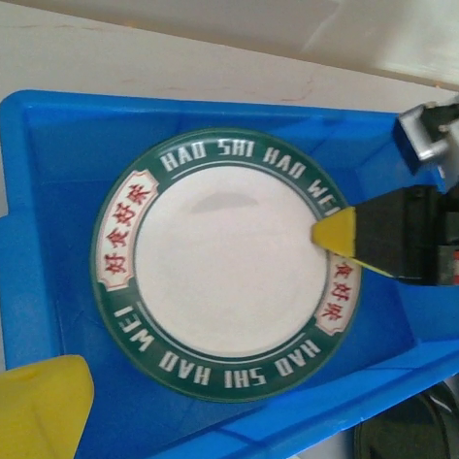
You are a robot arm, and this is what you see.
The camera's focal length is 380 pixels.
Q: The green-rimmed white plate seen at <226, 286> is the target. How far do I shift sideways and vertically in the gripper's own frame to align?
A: 3.6cm left / 7.4cm down
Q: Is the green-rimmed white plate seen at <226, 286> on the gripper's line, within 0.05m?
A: no
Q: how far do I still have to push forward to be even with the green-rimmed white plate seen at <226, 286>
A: 14.8cm
